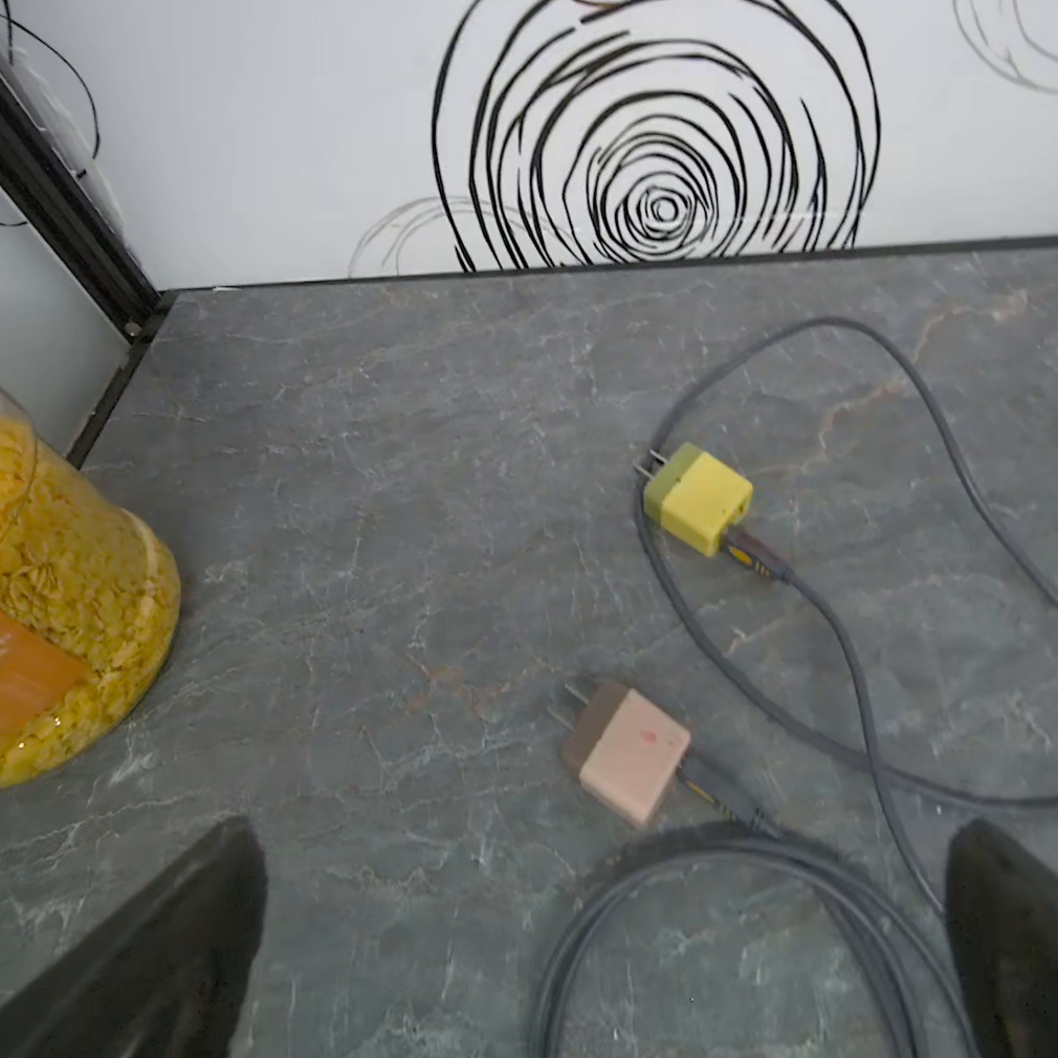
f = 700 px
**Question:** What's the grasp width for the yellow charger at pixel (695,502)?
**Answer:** 4.9 centimetres

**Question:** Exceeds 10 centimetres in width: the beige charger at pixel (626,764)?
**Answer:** no

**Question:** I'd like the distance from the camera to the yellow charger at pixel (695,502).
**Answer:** 36.5 centimetres

